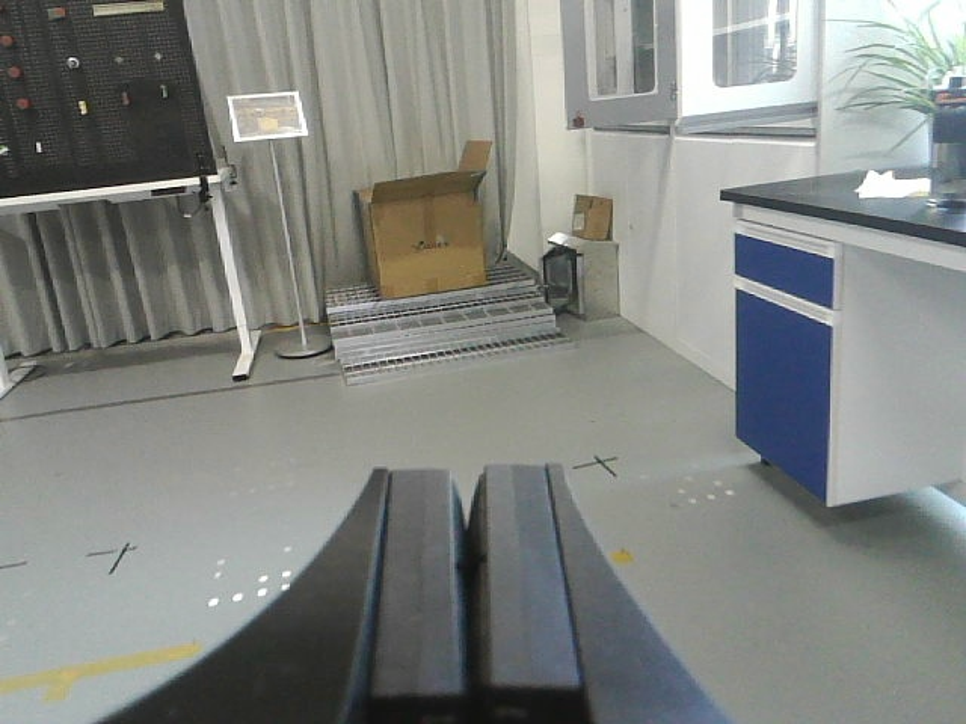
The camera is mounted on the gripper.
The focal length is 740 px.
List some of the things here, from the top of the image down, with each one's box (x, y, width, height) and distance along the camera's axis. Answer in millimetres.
- grey curtain: [0, 0, 518, 356]; 3667 mm
- black pegboard: [0, 0, 214, 198]; 2806 mm
- white wall cabinet: [561, 0, 259, 133]; 1796 mm
- black coffee machine: [930, 71, 36, 139]; 1332 mm
- white sign stand: [228, 92, 104, 267]; 3095 mm
- brown cardboard box: [358, 140, 134, 159]; 3284 mm
- white cloth: [856, 170, 74, 29]; 1608 mm
- brown cardboard box: [572, 195, 41, 45]; 3430 mm
- blue and white cabinet: [734, 205, 232, 300]; 1570 mm
- metal grate platform: [326, 264, 246, 121]; 3117 mm

